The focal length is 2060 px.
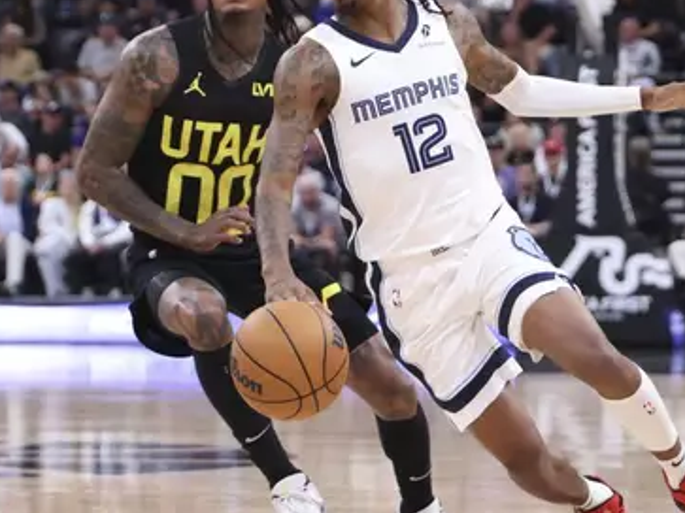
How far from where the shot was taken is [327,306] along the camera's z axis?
605cm

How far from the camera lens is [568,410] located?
406 inches

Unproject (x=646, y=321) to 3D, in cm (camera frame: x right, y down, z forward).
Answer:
(209, 45, 1417)

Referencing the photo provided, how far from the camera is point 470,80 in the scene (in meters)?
5.91

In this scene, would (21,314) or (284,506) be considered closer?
(284,506)

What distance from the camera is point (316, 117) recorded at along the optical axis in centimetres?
554

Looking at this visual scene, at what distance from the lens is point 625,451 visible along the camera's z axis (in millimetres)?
8483

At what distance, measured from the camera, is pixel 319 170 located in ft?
52.8

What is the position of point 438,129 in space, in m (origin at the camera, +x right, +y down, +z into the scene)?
(0.26, -0.35, 5.60)

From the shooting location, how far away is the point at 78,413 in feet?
33.8

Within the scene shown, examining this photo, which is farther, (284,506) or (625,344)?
(625,344)

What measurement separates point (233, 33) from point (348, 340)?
1.02m

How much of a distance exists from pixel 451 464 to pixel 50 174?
913cm

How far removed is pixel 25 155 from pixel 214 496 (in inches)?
412

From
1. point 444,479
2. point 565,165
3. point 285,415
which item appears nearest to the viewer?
point 285,415

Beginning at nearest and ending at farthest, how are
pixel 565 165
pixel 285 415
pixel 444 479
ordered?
pixel 285 415 < pixel 444 479 < pixel 565 165

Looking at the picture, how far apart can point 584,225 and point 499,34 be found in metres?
3.12

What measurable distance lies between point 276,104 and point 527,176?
928 centimetres

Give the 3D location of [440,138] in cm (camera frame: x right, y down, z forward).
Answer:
(27, -32, 559)

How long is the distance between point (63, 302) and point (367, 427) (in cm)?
661

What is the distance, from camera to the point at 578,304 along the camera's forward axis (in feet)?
17.9

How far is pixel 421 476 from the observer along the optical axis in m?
6.07

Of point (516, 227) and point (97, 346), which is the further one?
point (97, 346)
